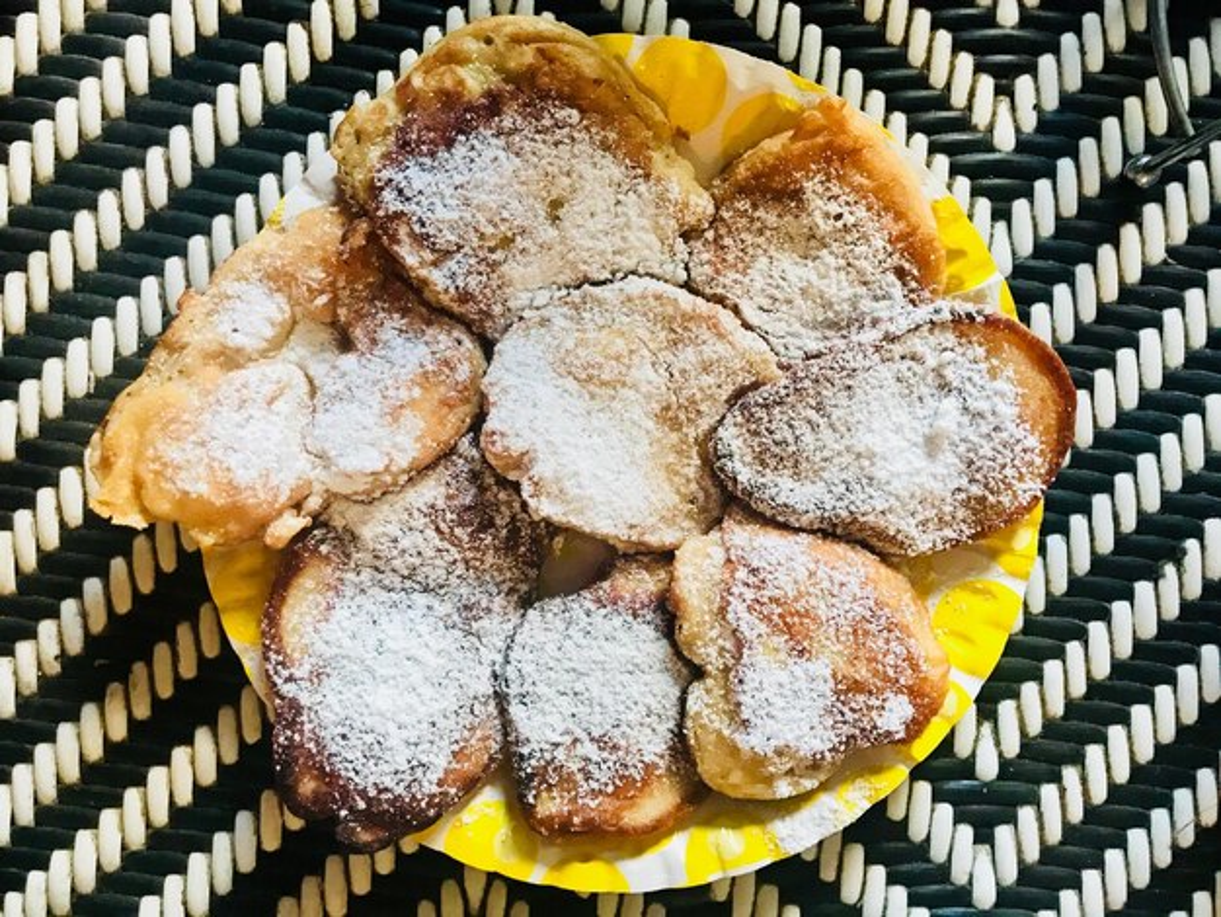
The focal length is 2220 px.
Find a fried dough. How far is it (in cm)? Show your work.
Pixel: (396, 648)
Endpoints: (338, 836), (467, 438)
Apparent size = √((467 − 338)² + (836 − 438)²) = 418 px
Real size ≈ 11.2 cm
Distance from the camera = focal length × real size ÷ apparent size = 2220 × 11.2 ÷ 418 = 59.5 cm
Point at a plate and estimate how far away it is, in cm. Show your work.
Pixel: (946, 580)
Endpoints: (666, 884), (788, 77)
Apparent size = √((788 − 666)² + (884 − 77)²) = 816 px
Real size ≈ 22.1 cm
Distance from the camera = focal length × real size ÷ apparent size = 2220 × 22.1 ÷ 816 = 60.1 cm
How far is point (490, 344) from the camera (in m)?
0.604
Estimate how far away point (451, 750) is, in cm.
59.0
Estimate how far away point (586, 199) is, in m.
0.594
